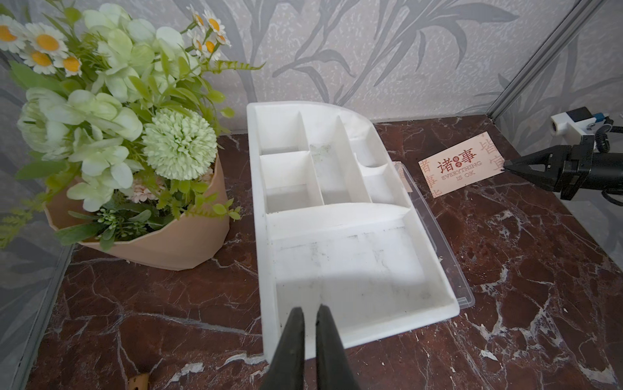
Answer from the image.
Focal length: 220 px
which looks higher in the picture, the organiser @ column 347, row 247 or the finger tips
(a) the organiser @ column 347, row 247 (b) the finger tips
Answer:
(a)
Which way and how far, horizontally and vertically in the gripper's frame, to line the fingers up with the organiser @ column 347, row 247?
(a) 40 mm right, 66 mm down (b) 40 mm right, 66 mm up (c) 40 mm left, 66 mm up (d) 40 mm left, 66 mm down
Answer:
(a)
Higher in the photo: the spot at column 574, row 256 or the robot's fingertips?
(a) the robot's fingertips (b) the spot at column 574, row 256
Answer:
(b)
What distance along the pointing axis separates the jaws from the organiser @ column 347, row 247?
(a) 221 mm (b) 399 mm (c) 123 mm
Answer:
(c)
